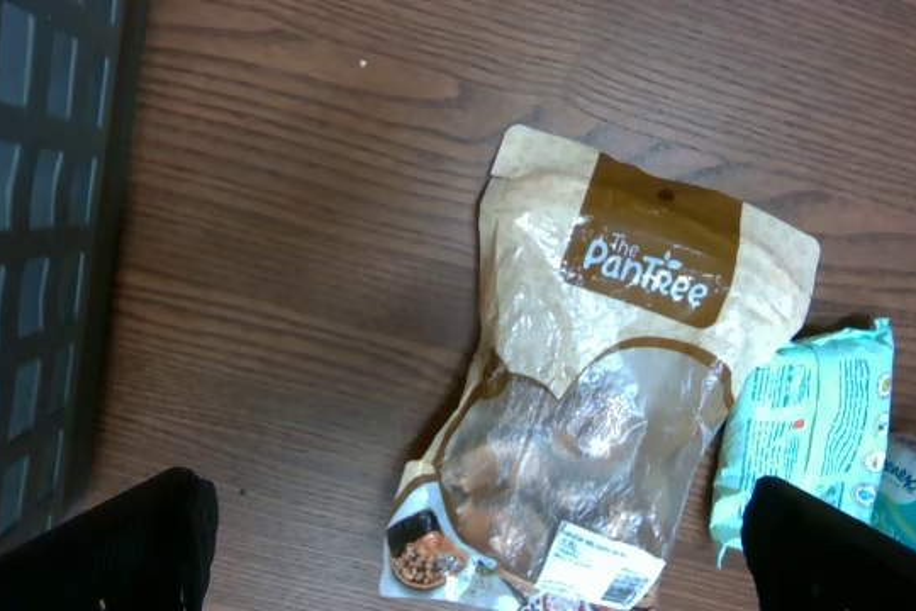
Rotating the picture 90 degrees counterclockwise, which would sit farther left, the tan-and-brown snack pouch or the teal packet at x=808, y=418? the tan-and-brown snack pouch
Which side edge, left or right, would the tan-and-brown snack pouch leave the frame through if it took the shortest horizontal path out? right
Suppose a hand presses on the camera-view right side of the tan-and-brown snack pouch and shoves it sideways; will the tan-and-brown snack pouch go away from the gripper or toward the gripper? toward the gripper
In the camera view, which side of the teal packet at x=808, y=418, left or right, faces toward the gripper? left
